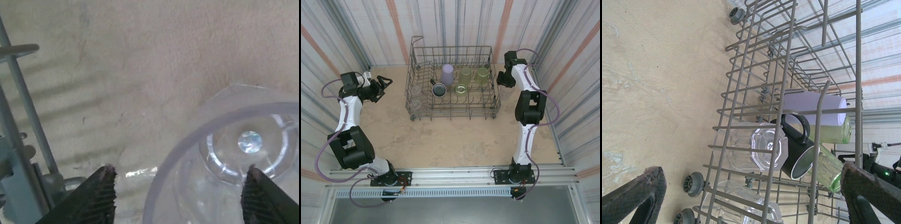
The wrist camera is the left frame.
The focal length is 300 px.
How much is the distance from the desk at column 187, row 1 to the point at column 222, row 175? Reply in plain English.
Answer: My estimate is 105 millimeters.
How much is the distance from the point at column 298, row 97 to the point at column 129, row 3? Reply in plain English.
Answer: My estimate is 110 millimeters.
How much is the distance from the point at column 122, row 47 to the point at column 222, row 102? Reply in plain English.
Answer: My estimate is 66 millimeters.
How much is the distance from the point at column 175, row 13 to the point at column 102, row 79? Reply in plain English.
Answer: My estimate is 58 millimeters.
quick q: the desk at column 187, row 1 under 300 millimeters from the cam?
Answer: Yes.
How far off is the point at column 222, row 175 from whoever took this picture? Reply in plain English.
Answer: Roughly 182 millimeters.
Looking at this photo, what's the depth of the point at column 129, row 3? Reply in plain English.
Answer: 167 millimeters.
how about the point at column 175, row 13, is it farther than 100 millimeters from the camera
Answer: Yes.
